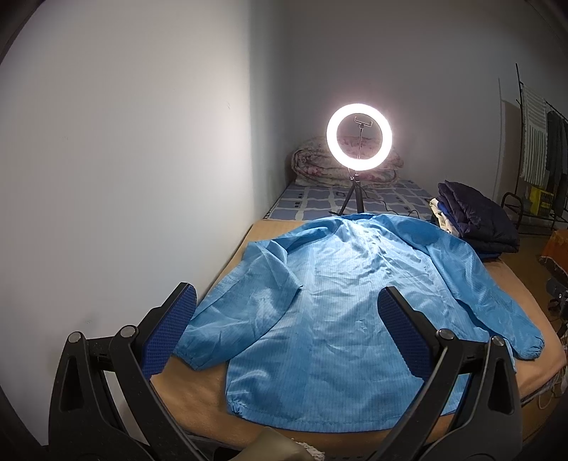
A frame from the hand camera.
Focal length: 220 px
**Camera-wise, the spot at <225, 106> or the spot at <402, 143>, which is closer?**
Going with the spot at <225, 106>.

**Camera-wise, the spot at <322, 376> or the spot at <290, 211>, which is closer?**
Going with the spot at <322, 376>.

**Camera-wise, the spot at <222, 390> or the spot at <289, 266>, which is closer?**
Going with the spot at <222, 390>.

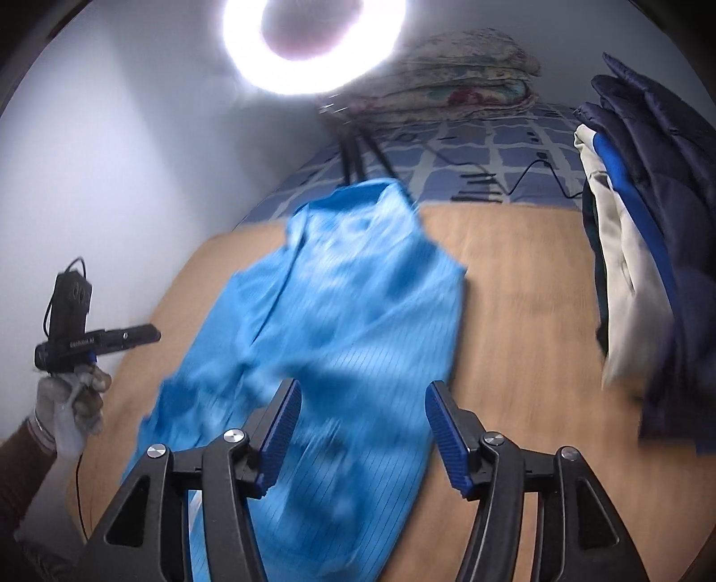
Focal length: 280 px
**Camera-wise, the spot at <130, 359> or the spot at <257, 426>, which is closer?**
Going with the spot at <257, 426>.

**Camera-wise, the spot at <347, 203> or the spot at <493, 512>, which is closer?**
Going with the spot at <493, 512>.

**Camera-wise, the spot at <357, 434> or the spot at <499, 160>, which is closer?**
Going with the spot at <357, 434>.

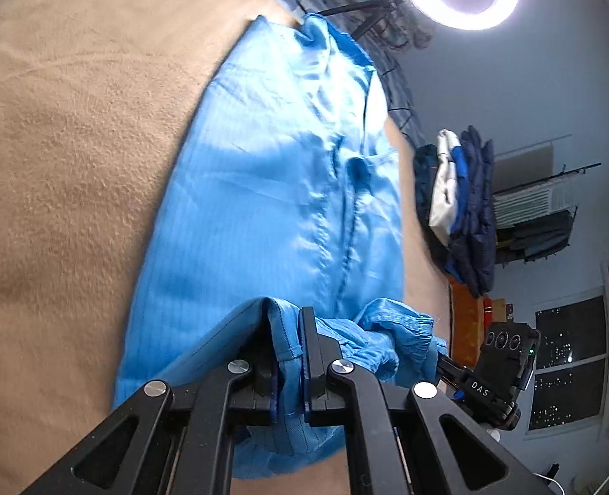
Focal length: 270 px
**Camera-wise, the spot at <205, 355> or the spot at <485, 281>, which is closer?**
Going with the spot at <205, 355>.

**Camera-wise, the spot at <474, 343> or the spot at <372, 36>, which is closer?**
Going with the spot at <372, 36>.

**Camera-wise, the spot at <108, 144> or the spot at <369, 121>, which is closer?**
Going with the spot at <108, 144>.

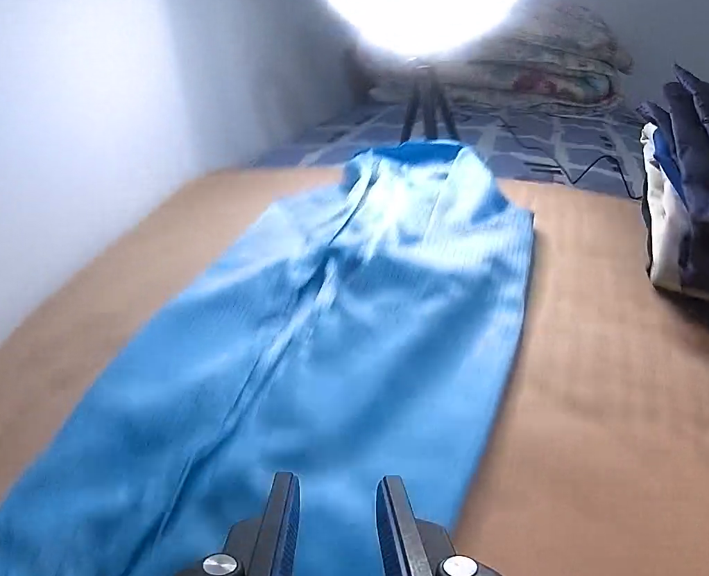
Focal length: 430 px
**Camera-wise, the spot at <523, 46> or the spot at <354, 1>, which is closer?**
Going with the spot at <354, 1>.

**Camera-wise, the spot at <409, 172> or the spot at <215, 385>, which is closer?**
Going with the spot at <215, 385>.

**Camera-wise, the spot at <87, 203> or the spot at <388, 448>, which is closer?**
Going with the spot at <388, 448>.

